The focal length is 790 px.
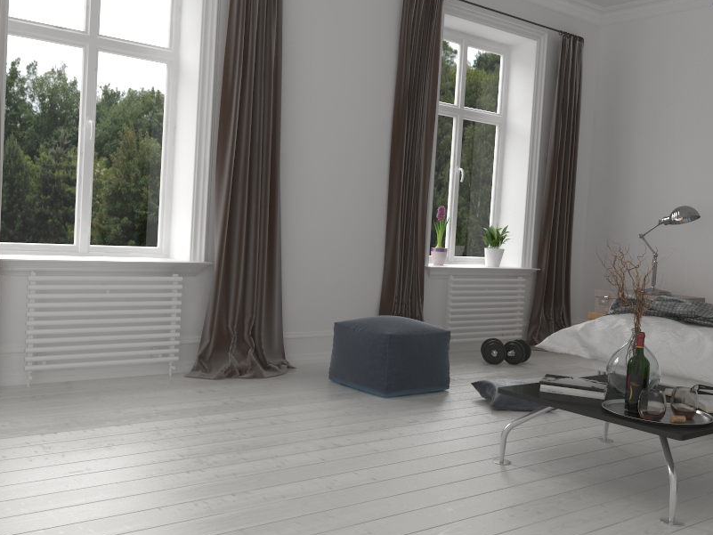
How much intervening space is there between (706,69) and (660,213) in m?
1.21

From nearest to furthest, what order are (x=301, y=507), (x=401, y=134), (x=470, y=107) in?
(x=301, y=507), (x=401, y=134), (x=470, y=107)

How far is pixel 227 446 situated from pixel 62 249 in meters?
1.98

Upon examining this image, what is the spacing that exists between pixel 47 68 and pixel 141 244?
46.4 inches

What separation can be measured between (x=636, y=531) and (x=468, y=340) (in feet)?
11.9

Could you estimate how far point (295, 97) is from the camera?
5181mm

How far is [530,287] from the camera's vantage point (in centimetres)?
688

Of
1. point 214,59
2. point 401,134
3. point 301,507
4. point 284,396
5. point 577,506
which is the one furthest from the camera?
point 401,134

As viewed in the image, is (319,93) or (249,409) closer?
(249,409)

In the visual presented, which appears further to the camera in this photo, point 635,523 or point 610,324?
point 610,324

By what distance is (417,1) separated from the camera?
5.66 metres

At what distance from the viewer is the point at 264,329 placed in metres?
5.01

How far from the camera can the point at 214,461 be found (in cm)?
309

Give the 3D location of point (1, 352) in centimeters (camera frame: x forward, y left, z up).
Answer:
(413, 187, -45)

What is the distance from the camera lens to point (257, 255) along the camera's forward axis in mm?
4883

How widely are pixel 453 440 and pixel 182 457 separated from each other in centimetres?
125

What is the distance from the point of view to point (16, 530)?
7.59 ft

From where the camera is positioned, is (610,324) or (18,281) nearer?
(18,281)

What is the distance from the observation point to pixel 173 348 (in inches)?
184

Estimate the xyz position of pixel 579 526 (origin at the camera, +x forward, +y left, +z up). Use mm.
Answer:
(2657, -744, -863)

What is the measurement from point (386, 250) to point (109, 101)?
86.1 inches

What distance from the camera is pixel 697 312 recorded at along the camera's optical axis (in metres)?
4.53

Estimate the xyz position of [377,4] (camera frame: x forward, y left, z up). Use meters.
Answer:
(5.56, -0.15, 1.86)
